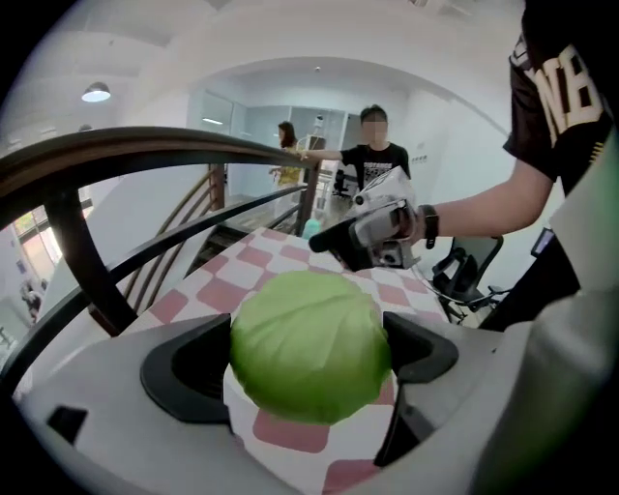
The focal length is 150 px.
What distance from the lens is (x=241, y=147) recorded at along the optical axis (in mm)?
355

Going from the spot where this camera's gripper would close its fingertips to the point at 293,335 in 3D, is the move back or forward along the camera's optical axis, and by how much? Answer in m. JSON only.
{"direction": "back", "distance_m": 0.037}

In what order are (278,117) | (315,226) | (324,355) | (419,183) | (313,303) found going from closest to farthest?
(324,355)
(313,303)
(315,226)
(419,183)
(278,117)

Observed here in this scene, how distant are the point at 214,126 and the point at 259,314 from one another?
4274 millimetres

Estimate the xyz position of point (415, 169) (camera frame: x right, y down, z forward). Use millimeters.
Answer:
(1436, -1045, 1621)

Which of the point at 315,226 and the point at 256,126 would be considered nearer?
the point at 315,226

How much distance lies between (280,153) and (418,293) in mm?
743

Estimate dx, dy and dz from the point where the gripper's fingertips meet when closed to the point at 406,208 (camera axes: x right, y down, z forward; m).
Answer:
(0.102, -0.096, 0.037)

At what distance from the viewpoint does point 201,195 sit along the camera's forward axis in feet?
5.213

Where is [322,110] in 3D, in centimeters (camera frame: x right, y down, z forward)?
(26.8, -303.4, 258.2)

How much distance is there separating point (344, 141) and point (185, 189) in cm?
323.3

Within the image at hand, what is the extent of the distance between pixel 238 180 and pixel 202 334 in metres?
4.481

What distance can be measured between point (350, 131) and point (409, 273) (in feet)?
11.864

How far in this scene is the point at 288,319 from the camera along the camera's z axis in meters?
0.079

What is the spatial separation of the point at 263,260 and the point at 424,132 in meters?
2.513

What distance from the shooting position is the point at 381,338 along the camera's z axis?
79mm

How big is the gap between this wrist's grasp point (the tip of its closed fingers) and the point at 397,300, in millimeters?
289

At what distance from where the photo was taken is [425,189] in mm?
1382

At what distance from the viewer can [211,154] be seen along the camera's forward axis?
0.275 metres

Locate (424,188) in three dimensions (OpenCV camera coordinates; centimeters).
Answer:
(133.5, -68.1, 140.3)

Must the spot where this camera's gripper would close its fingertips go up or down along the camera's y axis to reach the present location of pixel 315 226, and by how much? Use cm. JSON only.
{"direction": "up", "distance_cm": 13.2}

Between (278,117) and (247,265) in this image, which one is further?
(278,117)

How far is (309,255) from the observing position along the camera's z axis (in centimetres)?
40.2

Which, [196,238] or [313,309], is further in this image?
[196,238]

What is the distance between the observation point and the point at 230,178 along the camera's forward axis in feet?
11.766

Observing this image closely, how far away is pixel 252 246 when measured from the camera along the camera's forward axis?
15.30 inches

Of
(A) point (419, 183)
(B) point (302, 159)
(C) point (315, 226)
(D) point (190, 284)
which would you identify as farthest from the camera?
(A) point (419, 183)
